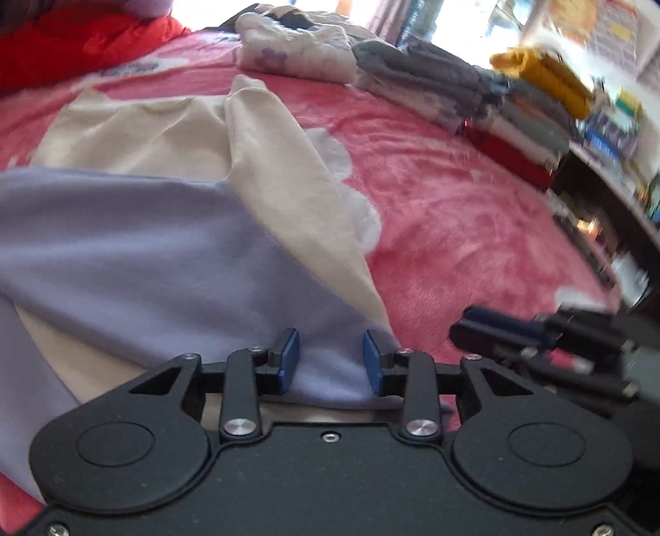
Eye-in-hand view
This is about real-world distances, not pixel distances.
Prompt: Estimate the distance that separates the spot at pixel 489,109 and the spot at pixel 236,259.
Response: 0.549 m or so.

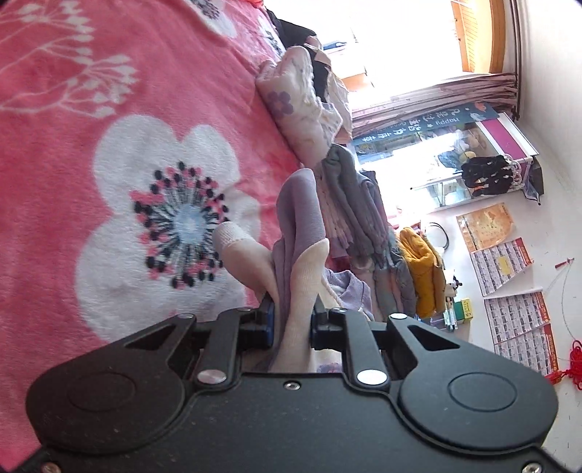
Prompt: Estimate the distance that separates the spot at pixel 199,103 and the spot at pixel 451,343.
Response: 0.307 m or so.

